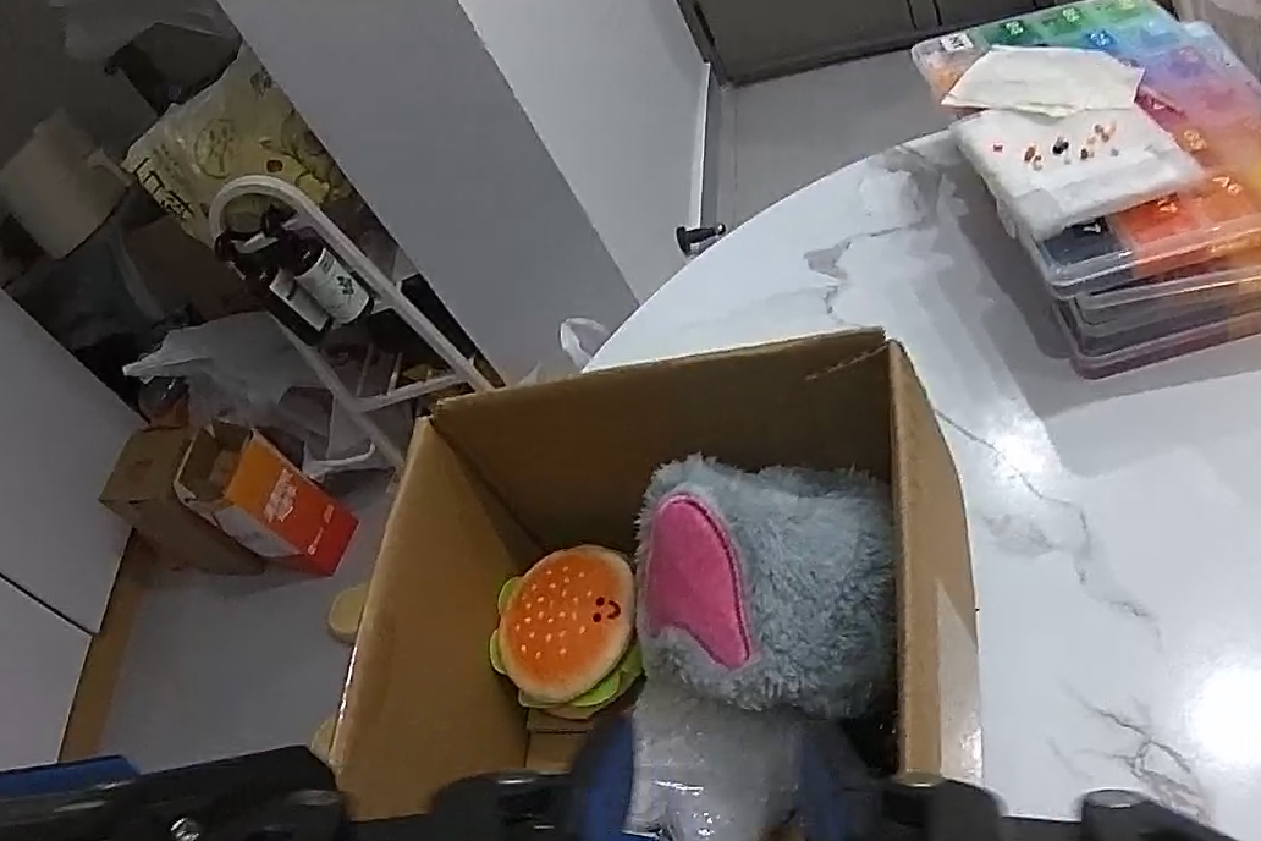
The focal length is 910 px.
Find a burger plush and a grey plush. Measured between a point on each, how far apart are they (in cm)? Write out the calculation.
Burger plush: at (566, 630), depth ~ 29.1 cm
Grey plush: at (765, 593), depth ~ 23.0 cm
Gap across the image ~ 6.3 cm
Depth gap = 29.1 - 23.0 = 6.1 cm
Distance = sqrt(gap across the image**2 + depth gap**2) = sqrt(6.3**2 + 6.1**2) = 8.8 cm
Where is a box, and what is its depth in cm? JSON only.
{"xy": [924, 471], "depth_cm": 23.5}
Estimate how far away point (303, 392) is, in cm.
131.1
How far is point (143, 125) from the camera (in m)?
1.636
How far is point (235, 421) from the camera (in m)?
1.384
